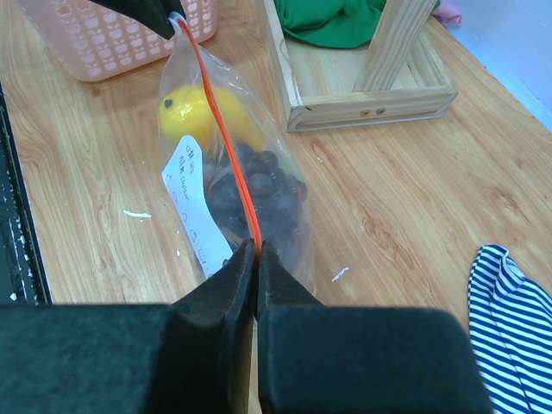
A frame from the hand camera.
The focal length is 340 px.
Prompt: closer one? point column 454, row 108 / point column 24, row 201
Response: point column 24, row 201

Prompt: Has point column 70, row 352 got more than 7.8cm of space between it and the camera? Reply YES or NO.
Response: NO

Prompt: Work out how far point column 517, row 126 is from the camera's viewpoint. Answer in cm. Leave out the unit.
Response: 50.8

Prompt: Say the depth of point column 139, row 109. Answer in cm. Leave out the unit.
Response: 46.8

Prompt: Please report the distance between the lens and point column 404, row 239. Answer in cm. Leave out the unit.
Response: 41.2

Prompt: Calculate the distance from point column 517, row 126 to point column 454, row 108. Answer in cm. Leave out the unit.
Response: 9.8

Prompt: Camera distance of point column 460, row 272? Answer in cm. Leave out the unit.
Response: 39.8

